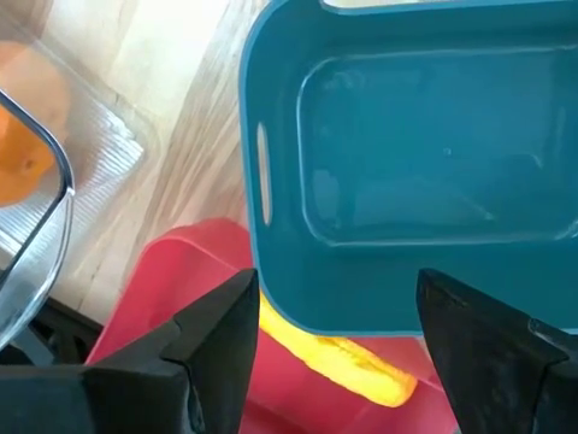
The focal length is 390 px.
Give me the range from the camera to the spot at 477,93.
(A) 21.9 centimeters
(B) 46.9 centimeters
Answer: (A) 21.9 centimeters
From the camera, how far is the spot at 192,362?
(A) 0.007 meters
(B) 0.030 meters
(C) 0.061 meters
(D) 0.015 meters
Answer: (C) 0.061 meters
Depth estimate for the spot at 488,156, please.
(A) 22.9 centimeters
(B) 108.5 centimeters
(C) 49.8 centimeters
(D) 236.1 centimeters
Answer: (A) 22.9 centimeters
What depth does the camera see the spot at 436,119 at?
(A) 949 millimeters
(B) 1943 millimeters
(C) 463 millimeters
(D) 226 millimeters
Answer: (D) 226 millimeters
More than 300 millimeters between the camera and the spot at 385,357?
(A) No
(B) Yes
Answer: (A) No
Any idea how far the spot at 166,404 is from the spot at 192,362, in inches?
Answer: 0.4 inches
